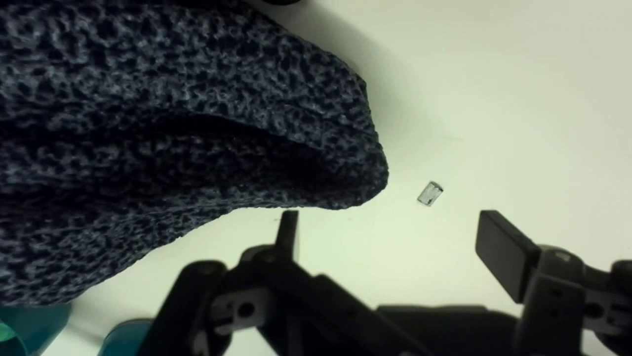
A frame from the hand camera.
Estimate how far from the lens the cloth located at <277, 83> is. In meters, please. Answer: roughly 0.274 meters
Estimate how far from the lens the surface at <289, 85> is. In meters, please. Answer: roughly 0.277 meters
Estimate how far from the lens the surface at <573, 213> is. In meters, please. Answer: roughly 0.404 meters
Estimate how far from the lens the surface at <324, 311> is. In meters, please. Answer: roughly 0.086 meters
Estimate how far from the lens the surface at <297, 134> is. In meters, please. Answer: roughly 0.294 meters
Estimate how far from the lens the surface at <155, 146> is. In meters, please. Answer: roughly 0.276 meters
